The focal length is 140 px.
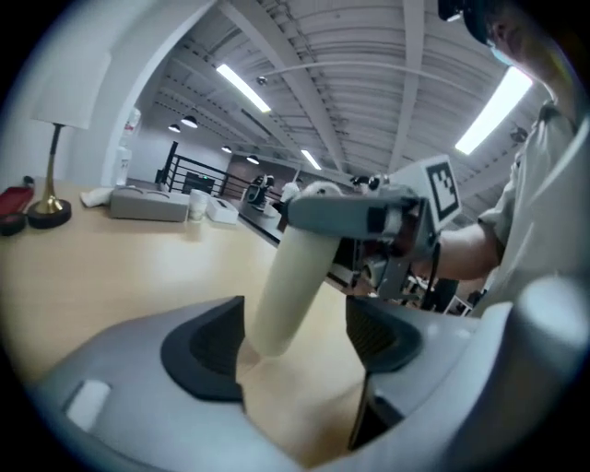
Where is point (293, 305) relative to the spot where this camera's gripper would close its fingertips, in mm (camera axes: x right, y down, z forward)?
(-10, 19, 14)

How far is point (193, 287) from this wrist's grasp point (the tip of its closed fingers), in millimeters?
229

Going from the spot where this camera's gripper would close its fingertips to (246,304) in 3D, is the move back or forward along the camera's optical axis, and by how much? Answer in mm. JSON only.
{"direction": "forward", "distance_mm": 131}

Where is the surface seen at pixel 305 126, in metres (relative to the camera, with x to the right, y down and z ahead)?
(0.271, -2.741, 3.134)

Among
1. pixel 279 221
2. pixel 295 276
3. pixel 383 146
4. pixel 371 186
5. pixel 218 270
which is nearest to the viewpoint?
pixel 295 276

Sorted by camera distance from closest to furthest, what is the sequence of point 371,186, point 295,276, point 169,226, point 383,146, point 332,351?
1. point 295,276
2. point 371,186
3. point 332,351
4. point 169,226
5. point 383,146

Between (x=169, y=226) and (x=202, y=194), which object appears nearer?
(x=169, y=226)

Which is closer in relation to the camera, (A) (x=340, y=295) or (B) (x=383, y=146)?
(A) (x=340, y=295)

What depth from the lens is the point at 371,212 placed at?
81mm

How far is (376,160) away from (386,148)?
2.335 feet

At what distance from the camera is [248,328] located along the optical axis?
7.62 inches

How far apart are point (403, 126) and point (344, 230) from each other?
8.167 ft

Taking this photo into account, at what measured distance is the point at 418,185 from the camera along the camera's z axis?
3.91 inches

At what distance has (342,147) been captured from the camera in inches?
133.12

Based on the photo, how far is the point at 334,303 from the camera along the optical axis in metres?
0.366

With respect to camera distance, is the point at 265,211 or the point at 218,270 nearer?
the point at 218,270

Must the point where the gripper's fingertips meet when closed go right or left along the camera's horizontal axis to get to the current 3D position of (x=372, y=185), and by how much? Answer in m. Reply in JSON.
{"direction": "right", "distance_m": 0.090}

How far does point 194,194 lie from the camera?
1.361 feet

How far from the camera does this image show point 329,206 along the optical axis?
0.298 ft

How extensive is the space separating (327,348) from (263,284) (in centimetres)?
20.1

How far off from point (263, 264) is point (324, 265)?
333 mm

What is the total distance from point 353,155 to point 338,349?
14.432ft

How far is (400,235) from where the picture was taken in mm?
104

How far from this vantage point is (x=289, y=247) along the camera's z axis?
0.116m

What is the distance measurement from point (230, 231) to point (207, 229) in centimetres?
9.6

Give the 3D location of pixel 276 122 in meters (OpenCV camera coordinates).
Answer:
(-0.564, -3.212, 3.451)

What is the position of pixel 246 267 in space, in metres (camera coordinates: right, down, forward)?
(-0.133, 0.101, 0.360)
